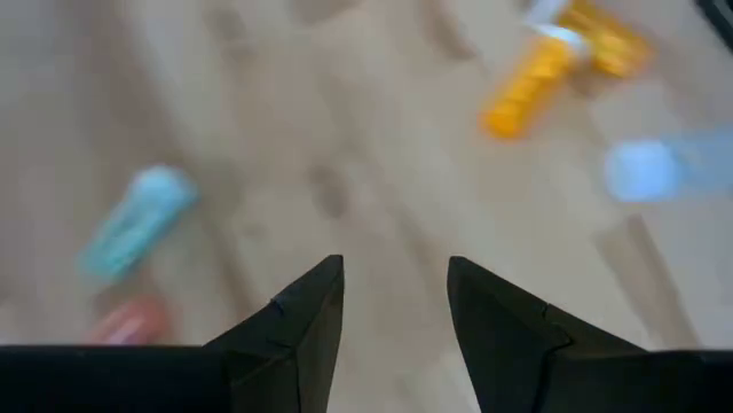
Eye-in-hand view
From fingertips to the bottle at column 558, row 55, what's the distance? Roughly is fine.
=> 17 centimeters
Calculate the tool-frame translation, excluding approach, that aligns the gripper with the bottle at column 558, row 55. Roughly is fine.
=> right: 9 centimeters, then up: 7 centimeters
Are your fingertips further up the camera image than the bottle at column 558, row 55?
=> no
